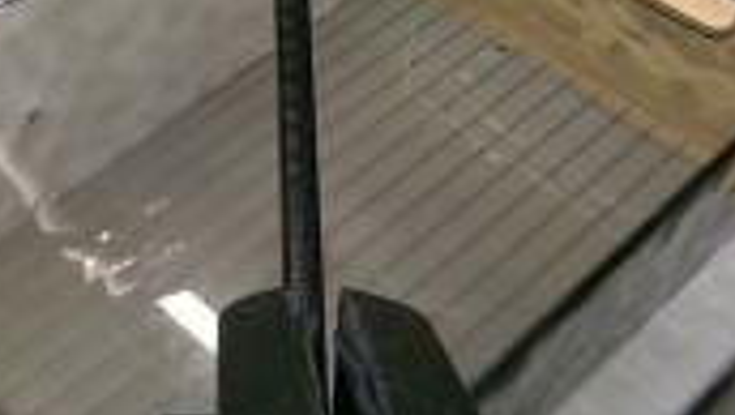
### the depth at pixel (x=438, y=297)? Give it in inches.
10.5 in

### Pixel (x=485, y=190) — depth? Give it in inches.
11.5 in

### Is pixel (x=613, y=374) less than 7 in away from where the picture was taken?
no

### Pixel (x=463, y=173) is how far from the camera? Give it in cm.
29.5 cm

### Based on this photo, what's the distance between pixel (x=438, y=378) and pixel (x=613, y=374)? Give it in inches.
7.2 in

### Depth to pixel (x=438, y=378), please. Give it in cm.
8.4 cm

